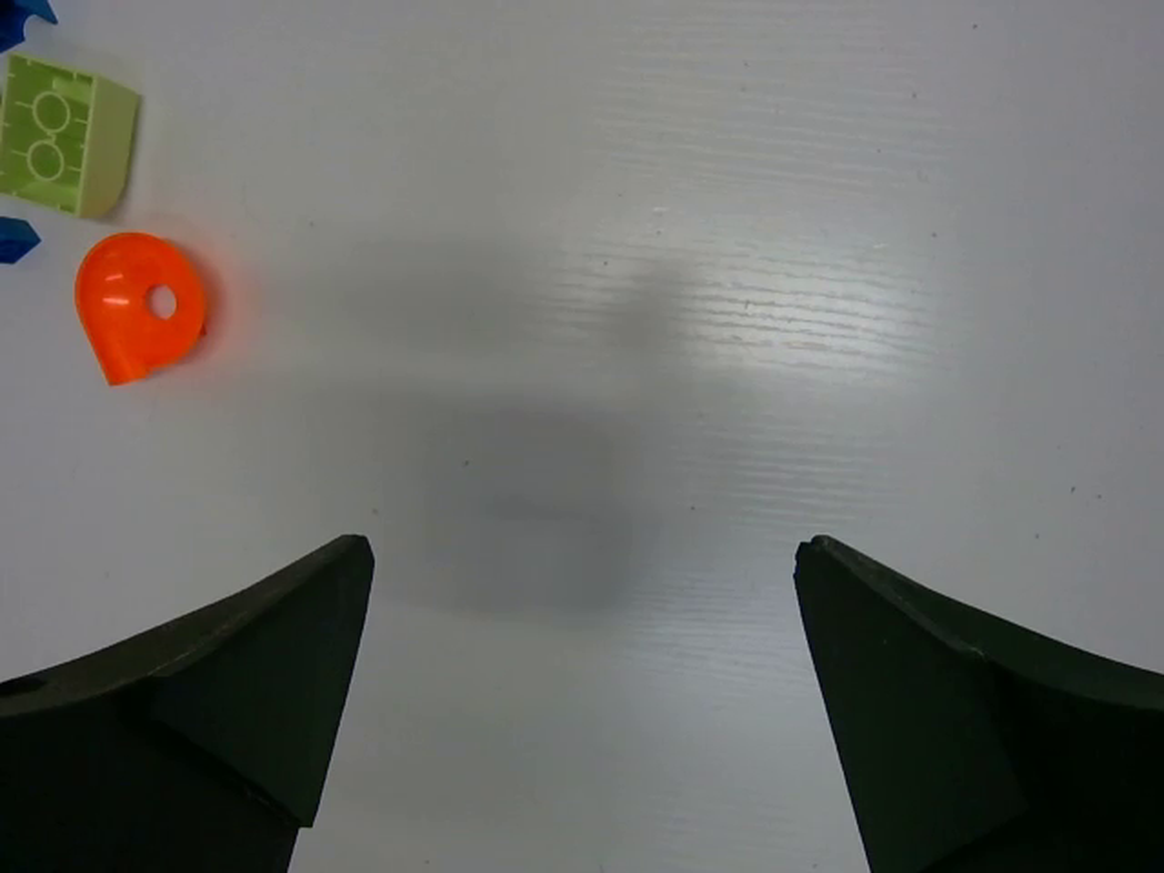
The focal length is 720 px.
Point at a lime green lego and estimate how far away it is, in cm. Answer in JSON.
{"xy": [66, 119], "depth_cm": 23.7}
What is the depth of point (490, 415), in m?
0.27
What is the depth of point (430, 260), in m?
0.26
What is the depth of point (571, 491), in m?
0.27
